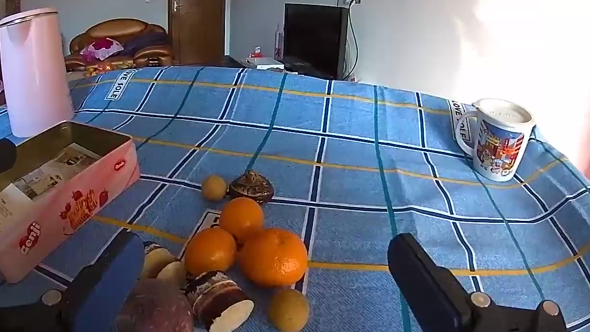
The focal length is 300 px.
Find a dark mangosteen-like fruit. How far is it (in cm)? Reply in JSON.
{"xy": [250, 188], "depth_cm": 27.6}
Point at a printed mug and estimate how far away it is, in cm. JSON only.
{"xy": [497, 138], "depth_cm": 30.2}
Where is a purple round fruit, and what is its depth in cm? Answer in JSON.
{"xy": [157, 319], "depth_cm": 12.5}
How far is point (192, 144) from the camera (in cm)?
38.7
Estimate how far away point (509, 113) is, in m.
0.32
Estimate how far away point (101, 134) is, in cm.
32.0
